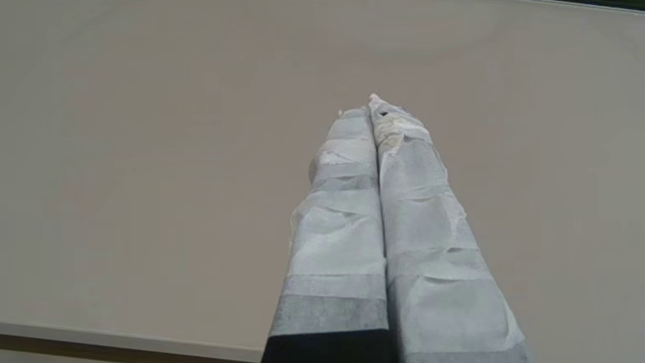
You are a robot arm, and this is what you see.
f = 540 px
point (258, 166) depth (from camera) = 274 mm
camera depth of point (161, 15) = 334 mm
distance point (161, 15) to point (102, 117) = 86 mm
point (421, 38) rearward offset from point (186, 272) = 89 mm
